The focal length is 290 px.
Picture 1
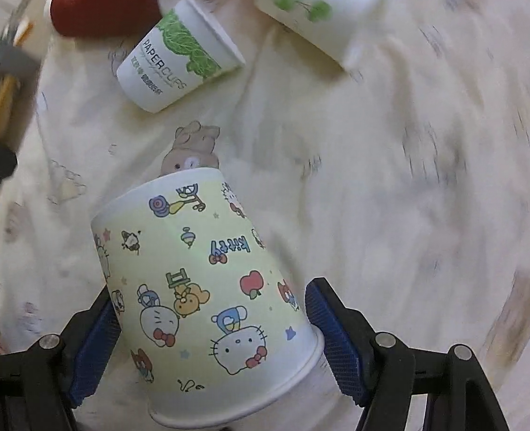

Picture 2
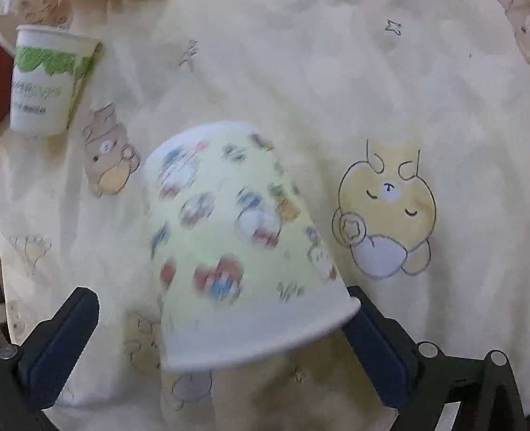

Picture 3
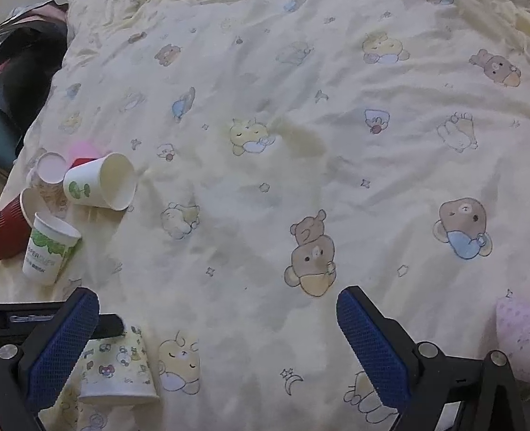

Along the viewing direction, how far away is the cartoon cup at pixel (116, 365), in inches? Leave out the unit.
7.3
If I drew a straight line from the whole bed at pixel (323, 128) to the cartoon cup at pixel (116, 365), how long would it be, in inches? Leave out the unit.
11.3
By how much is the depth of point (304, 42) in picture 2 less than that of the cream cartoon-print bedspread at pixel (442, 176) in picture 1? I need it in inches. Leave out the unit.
1.8
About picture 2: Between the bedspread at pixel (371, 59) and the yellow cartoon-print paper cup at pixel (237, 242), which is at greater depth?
bedspread
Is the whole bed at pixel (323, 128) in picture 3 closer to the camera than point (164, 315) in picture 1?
no
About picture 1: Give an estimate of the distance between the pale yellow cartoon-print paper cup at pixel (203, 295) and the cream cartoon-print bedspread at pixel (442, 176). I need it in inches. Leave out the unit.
6.9
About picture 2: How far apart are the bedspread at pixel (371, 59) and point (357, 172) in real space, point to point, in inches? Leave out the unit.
2.2
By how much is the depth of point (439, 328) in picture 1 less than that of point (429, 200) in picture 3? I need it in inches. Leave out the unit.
2.2
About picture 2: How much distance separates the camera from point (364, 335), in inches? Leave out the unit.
3.5
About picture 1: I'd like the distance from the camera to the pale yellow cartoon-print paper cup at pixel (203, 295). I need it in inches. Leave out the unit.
3.0
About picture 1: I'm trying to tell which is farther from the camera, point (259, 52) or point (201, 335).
point (259, 52)
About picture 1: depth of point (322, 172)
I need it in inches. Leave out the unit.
7.4
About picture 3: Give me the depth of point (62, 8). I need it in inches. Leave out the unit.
32.2
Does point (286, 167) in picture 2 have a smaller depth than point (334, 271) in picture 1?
yes
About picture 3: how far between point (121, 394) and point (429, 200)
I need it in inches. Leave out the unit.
11.3
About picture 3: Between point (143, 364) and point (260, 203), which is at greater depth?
point (260, 203)
